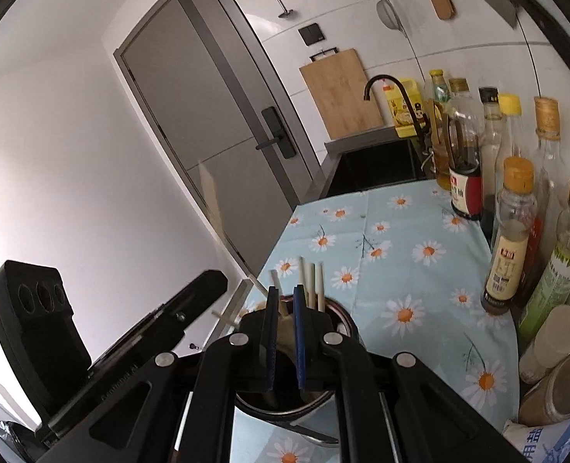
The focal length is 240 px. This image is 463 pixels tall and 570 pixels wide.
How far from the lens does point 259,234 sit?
1.616m

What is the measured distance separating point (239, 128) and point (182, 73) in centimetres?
49.2

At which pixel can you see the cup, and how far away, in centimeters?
[340,315], 15.8 centimeters

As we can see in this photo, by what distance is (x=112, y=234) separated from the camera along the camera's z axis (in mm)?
1100

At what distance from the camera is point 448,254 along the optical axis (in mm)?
326

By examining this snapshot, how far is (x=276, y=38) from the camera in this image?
78.0 centimetres

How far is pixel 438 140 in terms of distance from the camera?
1.303 ft

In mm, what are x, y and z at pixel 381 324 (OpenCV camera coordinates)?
(135, 130, 296)

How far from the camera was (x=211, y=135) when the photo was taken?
48.83 inches

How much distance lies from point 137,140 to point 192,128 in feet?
1.394

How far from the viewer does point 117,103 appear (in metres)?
1.104

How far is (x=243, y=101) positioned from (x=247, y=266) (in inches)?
49.49

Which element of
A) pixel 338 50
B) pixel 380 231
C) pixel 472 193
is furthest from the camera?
pixel 338 50

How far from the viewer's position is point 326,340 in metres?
0.075

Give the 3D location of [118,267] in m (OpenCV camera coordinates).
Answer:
(-0.952, 0.206, 1.111)

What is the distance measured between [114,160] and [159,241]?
60.3cm

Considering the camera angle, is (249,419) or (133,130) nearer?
(249,419)

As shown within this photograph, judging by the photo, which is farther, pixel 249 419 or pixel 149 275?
pixel 149 275
